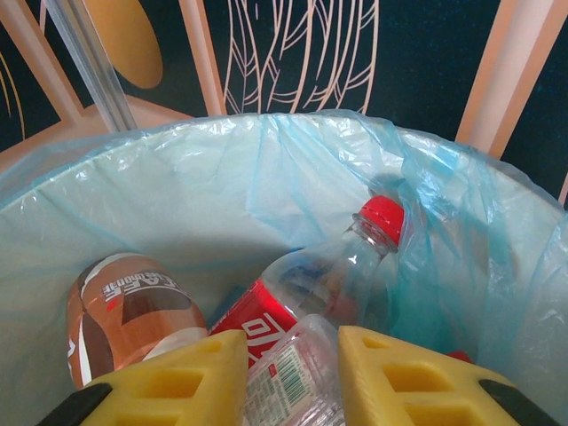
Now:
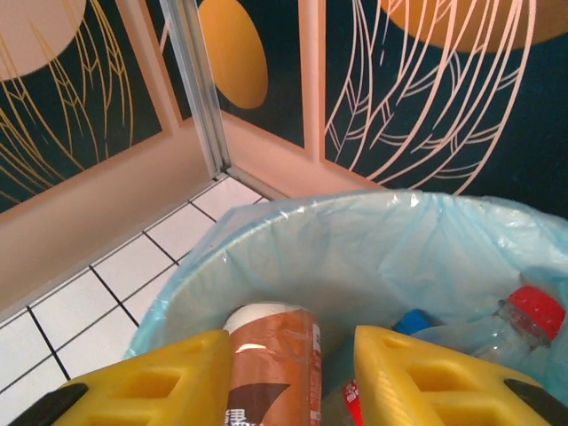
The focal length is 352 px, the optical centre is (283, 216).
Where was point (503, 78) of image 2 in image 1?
[363, 16]
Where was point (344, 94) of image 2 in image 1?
[232, 57]
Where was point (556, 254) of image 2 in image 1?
[386, 157]
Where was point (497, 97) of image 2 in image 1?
[362, 36]
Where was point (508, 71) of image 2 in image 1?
[366, 8]
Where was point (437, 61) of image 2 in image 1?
[305, 7]
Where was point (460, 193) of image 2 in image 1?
hidden
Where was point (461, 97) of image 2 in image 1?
[332, 41]
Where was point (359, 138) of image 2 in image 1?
[256, 101]
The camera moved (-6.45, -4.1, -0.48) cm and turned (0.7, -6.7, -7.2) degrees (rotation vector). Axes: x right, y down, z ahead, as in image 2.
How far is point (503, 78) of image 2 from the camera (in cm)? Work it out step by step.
Same point in image 1: (363, 16)
Lens distortion: small
Corrected for the turn = (363, 16) rotated by (-0.7, 6.7, 7.2) degrees = (432, 29)
Parallax in x = 432 - 503 = -71 px
Pixels from centre = 432 - 283 = 149 px
Depth = (focal length × move right - pixels from centre × move ahead) / parallax = (352 × (-6.45) - 149 × (-0.48)) / (-71) = (-2270.4 - (-71.52)) / (-71) = -2198.88 / (-71) = 31.0 cm
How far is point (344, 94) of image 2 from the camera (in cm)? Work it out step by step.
Same point in image 1: (232, 57)
Lens distortion: small
Corrected for the turn = (232, 57) rotated by (-0.7, 6.7, 7.2) degrees = (293, 61)
Parallax in x = 293 - 344 = -51 px
Pixels from centre = 293 - 283 = 10 px
Depth = (focal length × move right - pixels from centre × move ahead) / parallax = (352 × (-6.45) - 10 × (-0.48)) / (-51) = (-2270.4 - (-4.8)) / (-51) = -2265.6 / (-51) = 44.4 cm
